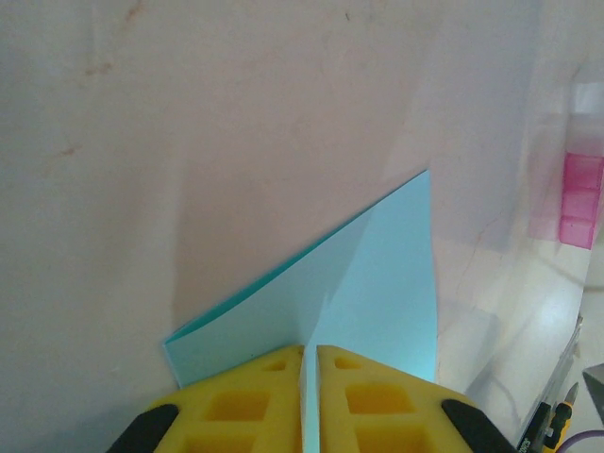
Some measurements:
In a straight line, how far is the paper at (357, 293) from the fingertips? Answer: It measures 0.026 m.
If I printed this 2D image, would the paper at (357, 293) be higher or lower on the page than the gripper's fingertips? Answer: In the 2D image, the paper at (357, 293) appears higher than the gripper's fingertips.
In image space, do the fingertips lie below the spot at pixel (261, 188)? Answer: Yes.
